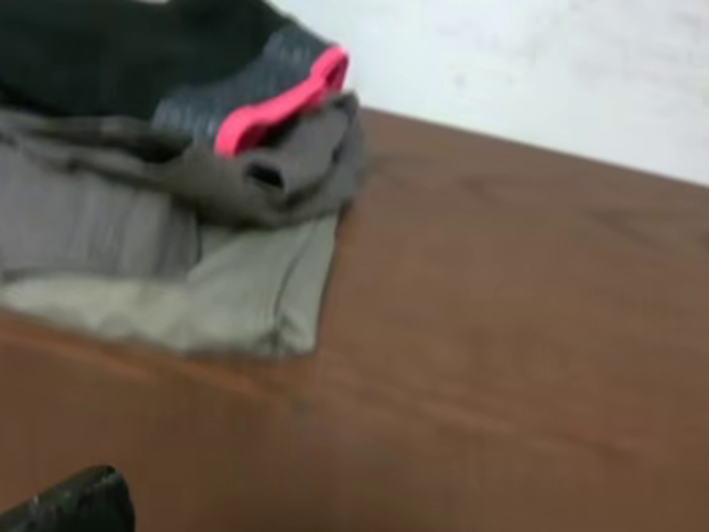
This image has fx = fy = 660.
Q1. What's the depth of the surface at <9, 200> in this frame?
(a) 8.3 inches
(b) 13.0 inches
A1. (b)

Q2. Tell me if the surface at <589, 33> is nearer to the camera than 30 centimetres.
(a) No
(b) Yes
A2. (a)

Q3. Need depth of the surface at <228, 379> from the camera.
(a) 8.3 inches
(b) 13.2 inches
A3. (b)

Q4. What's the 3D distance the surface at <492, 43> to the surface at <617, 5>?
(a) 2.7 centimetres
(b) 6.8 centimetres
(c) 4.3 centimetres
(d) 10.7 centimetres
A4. (d)

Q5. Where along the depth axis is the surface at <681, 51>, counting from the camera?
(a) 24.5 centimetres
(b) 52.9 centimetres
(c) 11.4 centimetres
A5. (b)

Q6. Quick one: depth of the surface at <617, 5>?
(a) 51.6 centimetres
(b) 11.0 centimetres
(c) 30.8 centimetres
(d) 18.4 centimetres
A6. (a)

